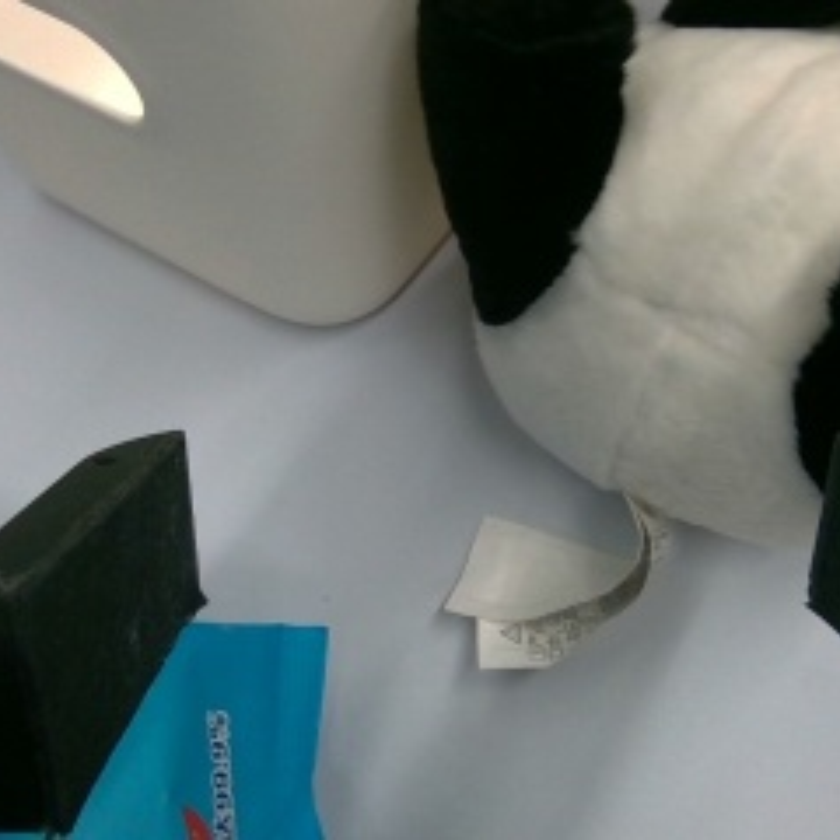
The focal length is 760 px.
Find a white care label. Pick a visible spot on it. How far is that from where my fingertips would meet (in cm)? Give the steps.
Where the fingertips would meet: at (505, 463), depth: about 11.2 cm
White care label: at (554, 593), depth: about 21.7 cm
Ahead = object depth - fingertip depth = 21.7 - 11.2 = 10.5 cm
Right of the fingertips: about 2.4 cm
Down from the fingertips: about 4.3 cm
Total distance = sqrt(ahead^2 + right^2 + down^2) = sqrt(10.5^2 + 2.4^2 + 4.3^2) = 11.6 cm
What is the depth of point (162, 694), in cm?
15.5
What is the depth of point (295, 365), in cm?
25.3
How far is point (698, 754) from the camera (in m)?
0.20
